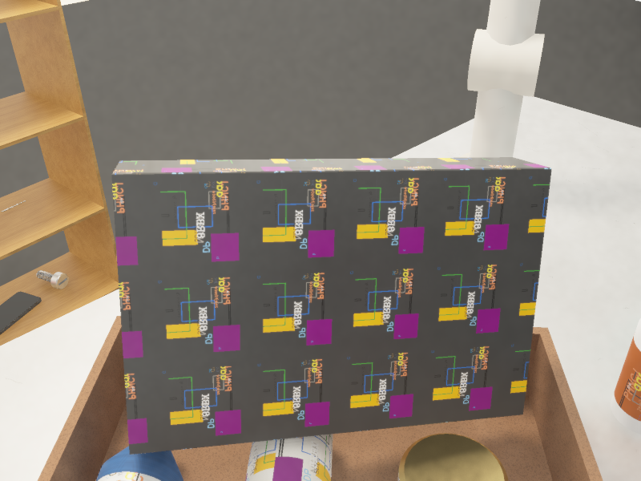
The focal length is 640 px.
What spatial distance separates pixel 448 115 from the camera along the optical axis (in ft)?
9.304

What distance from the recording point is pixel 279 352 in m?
0.455

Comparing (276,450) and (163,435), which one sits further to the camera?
(276,450)

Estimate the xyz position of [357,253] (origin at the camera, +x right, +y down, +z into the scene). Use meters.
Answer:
(0.026, 0.009, 0.448)

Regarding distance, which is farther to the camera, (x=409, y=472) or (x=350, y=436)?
(x=350, y=436)

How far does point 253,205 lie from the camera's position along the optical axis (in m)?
0.423

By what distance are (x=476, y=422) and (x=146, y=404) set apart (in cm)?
30.4

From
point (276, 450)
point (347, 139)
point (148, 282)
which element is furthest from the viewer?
point (347, 139)

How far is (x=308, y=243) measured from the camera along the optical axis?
0.438m

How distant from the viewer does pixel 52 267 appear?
5.077 ft

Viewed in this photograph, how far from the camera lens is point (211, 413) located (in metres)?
0.456

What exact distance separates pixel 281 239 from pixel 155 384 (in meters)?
0.133

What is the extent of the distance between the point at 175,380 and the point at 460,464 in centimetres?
23.4

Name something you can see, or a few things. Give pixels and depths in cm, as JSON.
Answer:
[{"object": "box", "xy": [324, 294], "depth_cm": 45.1}]

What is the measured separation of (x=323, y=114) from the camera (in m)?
2.857

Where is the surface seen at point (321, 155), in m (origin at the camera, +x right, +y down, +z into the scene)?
(0.005, -0.335, 2.519)

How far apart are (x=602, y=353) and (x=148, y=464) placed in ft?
1.513

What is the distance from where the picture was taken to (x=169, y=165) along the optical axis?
0.434 meters
